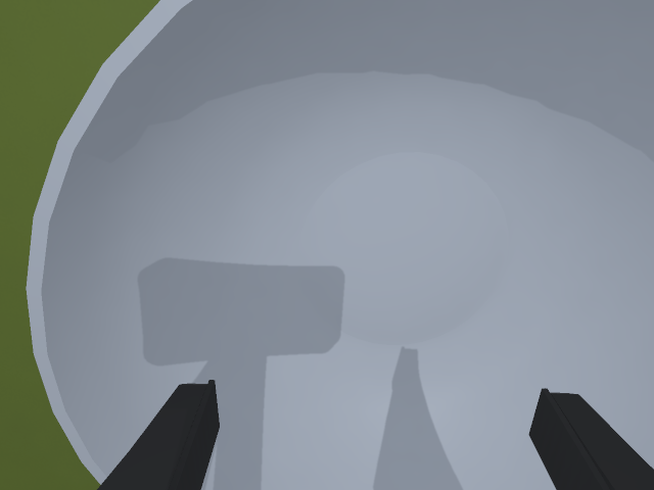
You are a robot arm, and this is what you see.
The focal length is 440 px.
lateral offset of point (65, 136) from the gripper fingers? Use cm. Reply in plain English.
Measured left/right from the fingertips, point (65, 136) sits 5.7 centimetres left.
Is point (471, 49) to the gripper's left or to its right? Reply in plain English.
Relative to my fingers, point (471, 49) is on my right.
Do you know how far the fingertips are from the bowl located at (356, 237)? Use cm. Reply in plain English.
Measured at the fingertips, my distance to the bowl located at (356, 237) is 7.9 centimetres.
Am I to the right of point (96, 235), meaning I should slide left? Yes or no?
yes
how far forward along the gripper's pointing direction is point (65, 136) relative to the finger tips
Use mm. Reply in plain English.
Along where the gripper points, the separation between its tips and point (65, 136) is 14 millimetres.
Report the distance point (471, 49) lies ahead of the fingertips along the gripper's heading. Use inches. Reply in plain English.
The gripper's remaining advance to be level with point (471, 49) is 2.5 inches.
